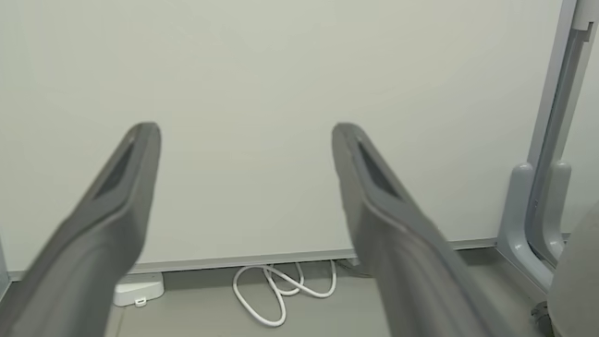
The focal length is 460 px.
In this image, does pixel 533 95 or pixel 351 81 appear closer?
pixel 351 81

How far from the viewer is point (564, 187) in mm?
919

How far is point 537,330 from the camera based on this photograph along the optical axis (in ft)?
2.81

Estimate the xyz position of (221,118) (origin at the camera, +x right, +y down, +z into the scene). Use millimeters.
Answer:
(-126, -81, 720)

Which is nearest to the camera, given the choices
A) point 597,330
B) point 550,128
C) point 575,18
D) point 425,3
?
point 597,330

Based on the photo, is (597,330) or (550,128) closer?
(597,330)

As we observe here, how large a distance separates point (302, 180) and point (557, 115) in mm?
484

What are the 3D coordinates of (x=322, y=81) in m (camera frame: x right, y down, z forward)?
(0.037, -0.141, 0.726)

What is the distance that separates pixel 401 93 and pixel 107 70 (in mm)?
476

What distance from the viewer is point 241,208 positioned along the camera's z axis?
31.71 inches

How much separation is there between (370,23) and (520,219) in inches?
20.11

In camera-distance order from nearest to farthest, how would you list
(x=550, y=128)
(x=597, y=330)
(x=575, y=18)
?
(x=597, y=330) → (x=575, y=18) → (x=550, y=128)

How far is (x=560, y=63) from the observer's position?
0.80 m

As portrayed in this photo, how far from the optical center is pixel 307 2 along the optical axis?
0.66 metres

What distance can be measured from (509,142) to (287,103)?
424mm

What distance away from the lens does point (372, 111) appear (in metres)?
0.77

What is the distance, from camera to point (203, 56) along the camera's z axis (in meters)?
0.67

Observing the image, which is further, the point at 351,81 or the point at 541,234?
the point at 541,234

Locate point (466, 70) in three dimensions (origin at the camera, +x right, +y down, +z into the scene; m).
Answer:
(0.281, -0.166, 0.768)

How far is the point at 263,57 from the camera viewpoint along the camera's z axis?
0.69 m

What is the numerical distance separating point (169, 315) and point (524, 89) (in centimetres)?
74.0

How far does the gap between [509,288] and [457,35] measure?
51.7 cm

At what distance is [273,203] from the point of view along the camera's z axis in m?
0.81
